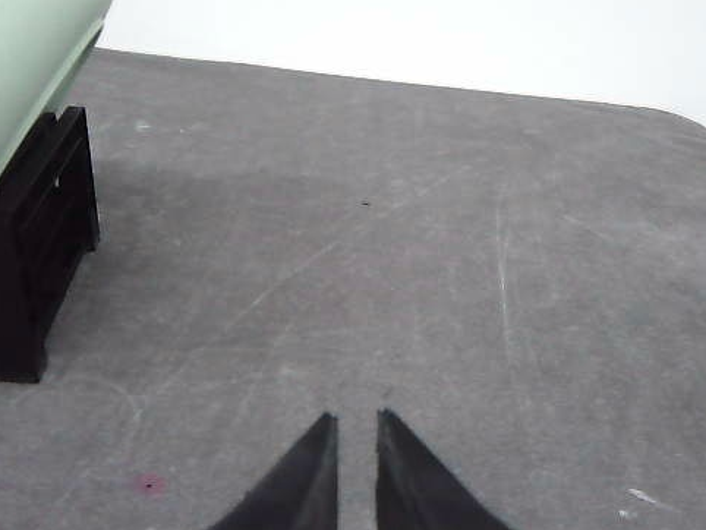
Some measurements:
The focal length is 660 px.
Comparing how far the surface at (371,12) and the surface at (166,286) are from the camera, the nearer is the surface at (166,286).
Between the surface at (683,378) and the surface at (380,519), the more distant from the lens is the surface at (683,378).
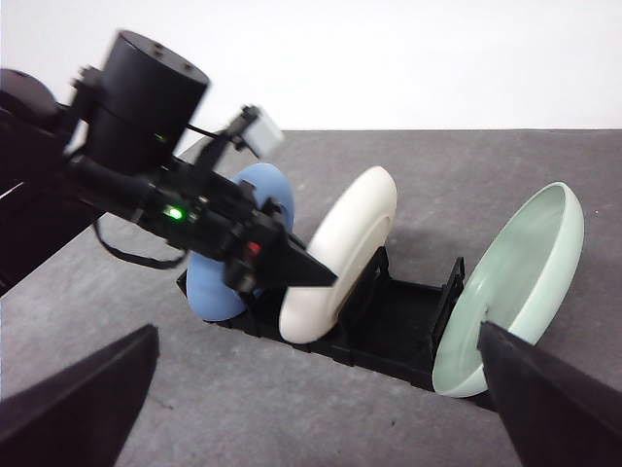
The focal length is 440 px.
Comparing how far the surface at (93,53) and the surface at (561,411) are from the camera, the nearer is the surface at (561,411).
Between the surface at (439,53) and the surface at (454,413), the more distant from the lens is the surface at (439,53).
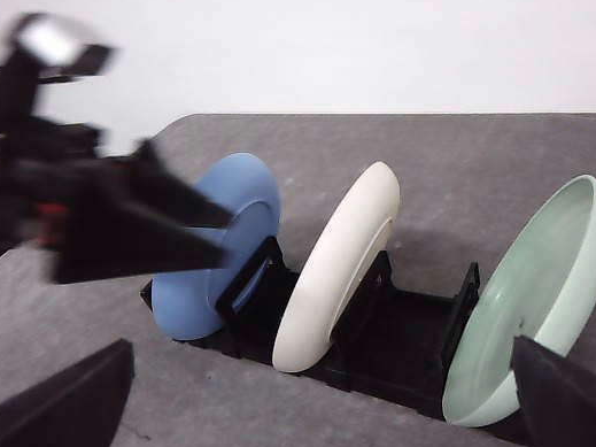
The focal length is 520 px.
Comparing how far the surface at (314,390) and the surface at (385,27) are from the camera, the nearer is the surface at (314,390).
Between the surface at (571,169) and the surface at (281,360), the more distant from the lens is the surface at (571,169).
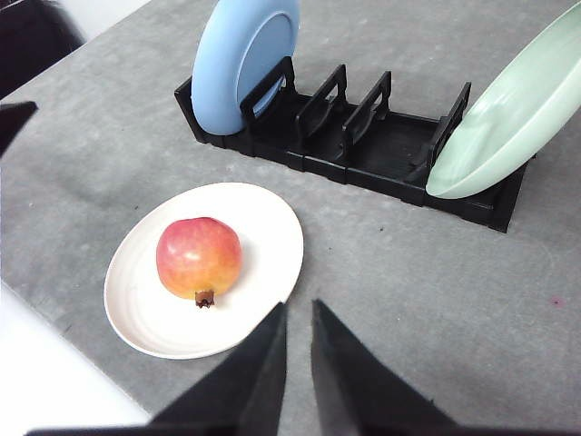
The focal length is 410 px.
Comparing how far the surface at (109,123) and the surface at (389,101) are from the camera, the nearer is the surface at (389,101).
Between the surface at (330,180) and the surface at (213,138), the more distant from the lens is the surface at (213,138).
